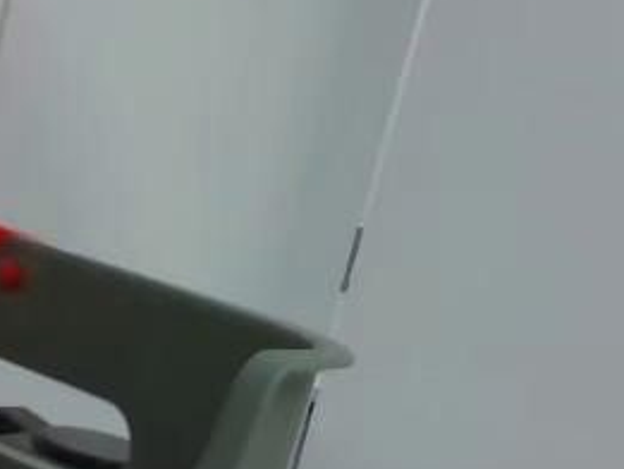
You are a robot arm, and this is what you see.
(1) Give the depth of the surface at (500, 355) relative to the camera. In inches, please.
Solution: approx. 36.1 inches
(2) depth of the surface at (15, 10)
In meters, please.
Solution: approx. 0.611 meters
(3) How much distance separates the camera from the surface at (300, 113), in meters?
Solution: approx. 0.849 meters
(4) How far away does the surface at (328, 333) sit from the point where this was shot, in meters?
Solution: approx. 0.954 meters
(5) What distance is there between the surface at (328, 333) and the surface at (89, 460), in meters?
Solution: approx. 0.481 meters
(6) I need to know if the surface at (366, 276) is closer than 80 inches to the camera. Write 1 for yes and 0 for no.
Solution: 1
